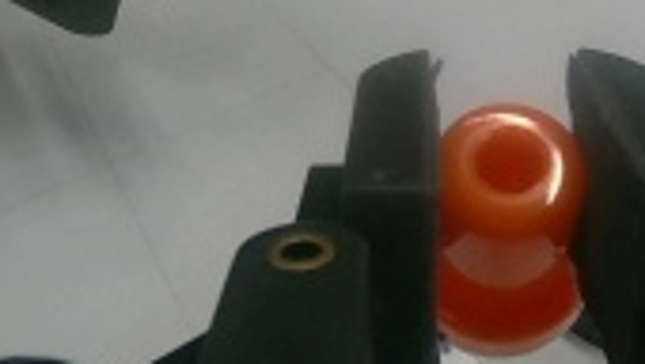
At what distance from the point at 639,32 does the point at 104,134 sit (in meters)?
0.216

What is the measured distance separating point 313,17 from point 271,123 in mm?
72

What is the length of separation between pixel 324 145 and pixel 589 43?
114 mm

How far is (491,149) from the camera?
0.276 ft

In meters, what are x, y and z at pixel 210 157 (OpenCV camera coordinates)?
(-0.040, -0.010, 0.312)

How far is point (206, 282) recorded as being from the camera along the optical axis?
0.268 metres

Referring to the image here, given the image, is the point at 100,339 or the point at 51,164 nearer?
the point at 100,339

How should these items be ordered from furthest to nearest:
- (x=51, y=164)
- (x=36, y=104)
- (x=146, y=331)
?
(x=36, y=104) → (x=51, y=164) → (x=146, y=331)

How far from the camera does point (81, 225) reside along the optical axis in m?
0.298

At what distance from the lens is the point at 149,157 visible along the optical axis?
0.319m

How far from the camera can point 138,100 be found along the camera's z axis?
34.6 centimetres

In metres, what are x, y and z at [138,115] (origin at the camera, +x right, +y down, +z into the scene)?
(-0.072, -0.027, 0.339)

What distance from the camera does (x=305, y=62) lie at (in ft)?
1.134

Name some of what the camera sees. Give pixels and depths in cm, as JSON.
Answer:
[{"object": "orange stamp", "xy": [506, 225], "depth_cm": 8.2}]

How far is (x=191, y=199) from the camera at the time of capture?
297mm

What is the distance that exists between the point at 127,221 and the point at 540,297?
22.5 cm

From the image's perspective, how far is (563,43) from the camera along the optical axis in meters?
0.321
